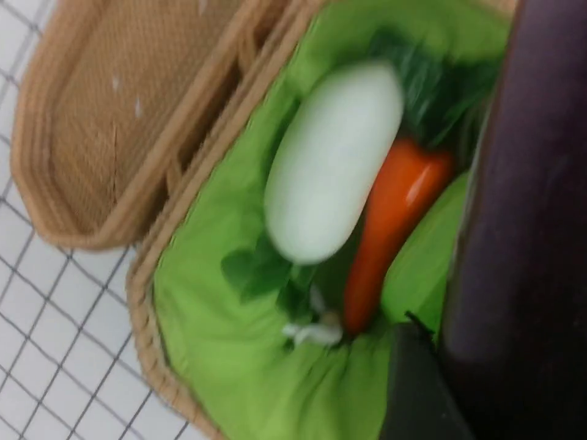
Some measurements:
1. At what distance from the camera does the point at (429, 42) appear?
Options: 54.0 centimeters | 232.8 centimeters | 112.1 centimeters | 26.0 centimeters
26.0 centimeters
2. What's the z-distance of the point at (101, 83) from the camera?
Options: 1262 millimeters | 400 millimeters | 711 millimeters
400 millimeters
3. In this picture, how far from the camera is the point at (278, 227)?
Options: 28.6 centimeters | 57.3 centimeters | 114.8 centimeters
28.6 centimeters
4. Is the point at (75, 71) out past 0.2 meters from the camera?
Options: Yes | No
Yes
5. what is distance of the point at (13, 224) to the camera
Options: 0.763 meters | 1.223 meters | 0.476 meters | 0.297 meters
0.476 meters
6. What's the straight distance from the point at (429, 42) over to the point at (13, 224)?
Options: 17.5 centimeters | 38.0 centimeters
38.0 centimeters
